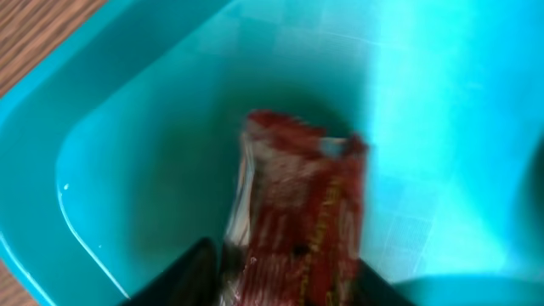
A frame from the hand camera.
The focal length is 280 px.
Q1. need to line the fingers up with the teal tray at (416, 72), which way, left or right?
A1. Looks like right.

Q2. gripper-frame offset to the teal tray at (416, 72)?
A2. You'd move 4.4 cm to the right, 5.8 cm up and 1.5 cm forward.

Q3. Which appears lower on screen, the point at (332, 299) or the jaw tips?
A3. The point at (332, 299) is lower in the image.

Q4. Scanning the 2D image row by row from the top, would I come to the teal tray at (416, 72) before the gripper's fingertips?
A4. Yes.

